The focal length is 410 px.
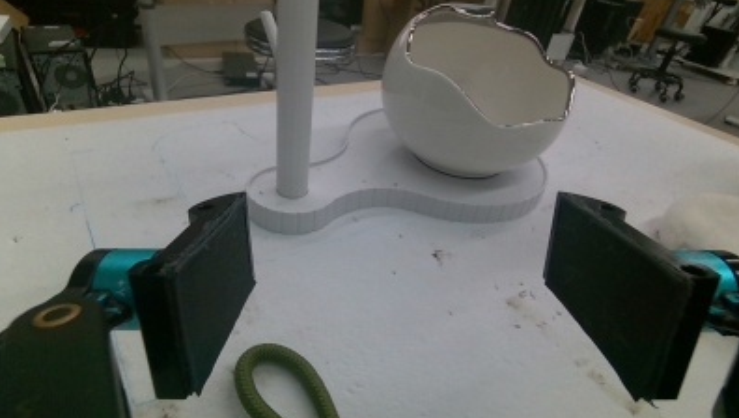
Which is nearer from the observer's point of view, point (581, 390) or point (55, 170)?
point (581, 390)

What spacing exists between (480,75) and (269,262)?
0.238 meters

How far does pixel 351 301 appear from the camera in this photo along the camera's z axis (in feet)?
0.679

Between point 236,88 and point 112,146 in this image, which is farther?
point 236,88

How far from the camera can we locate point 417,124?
269mm

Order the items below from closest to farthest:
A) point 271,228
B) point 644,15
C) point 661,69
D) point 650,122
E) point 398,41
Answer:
point 271,228 < point 398,41 < point 650,122 < point 661,69 < point 644,15

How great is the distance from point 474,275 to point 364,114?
0.200m

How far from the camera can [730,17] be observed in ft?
11.785

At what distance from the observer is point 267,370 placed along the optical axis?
168mm

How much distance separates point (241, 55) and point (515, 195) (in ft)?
7.240

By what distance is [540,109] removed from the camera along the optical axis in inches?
12.11

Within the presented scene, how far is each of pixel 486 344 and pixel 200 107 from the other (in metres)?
0.318

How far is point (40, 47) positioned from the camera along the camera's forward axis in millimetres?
1196

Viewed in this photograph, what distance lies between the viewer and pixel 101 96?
5.075 ft

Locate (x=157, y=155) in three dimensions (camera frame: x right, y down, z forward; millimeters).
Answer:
(-154, -39, 290)

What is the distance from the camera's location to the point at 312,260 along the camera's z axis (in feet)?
0.743

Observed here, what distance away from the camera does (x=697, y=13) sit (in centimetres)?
368.0

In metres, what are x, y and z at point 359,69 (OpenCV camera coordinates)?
(-0.063, -0.852, 2.478)

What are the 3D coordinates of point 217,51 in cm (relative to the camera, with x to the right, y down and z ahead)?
(-83.4, -86.6, 219.8)

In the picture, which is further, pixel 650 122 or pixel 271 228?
pixel 650 122

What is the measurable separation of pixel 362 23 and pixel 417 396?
279.1 centimetres

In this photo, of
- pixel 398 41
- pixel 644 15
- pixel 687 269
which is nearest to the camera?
pixel 687 269

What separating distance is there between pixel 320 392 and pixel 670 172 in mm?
449
